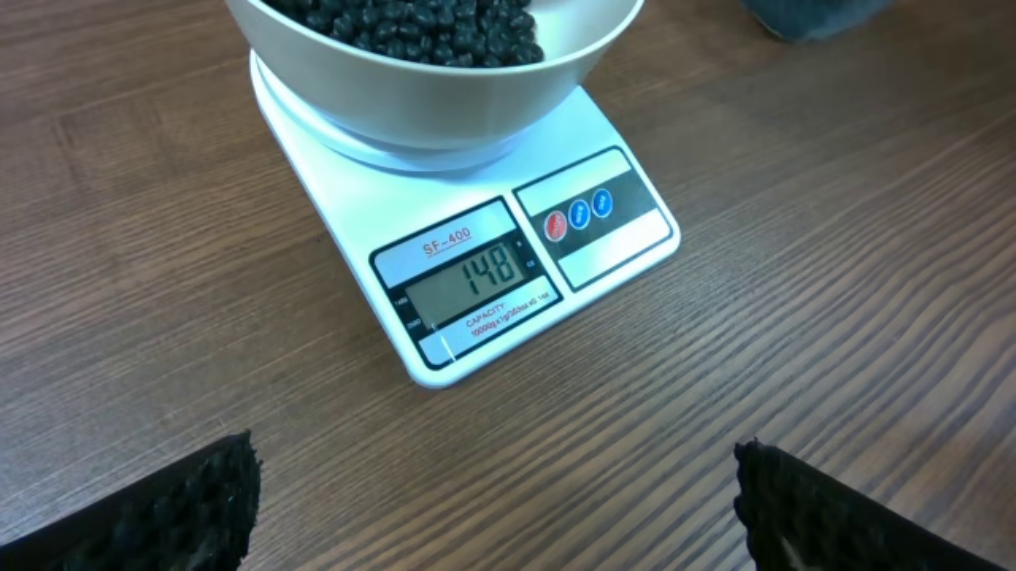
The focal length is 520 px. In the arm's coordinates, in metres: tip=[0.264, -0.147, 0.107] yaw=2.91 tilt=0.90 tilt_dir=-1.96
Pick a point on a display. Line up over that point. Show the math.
Display: pixel (488, 272)
Spot straight below the gripper: (446, 495)
Error right in the image ≈ 0.011 m
Error up in the image ≈ 0.090 m
Image right, in the arm's axes = (cos(yaw), sin(yaw)) = (cos(2.91), sin(2.91)) = (-0.973, 0.230)
Image up, in the arm's axes = (-sin(yaw), cos(yaw)) = (-0.230, -0.973)
Move = error right × image right + error up × image up = 0.011 × (-0.973, 0.230) + 0.090 × (-0.230, -0.973) = (-0.031, -0.085) m
Goal = tip + move = (0.264, -0.147) + (-0.031, -0.085) = (0.233, -0.232) m
Distance to move = √((-0.031)² + (-0.085)²) = 0.090 m
Already lined up (within 0.02 m)? 0.090 ≥ 0.02, so no
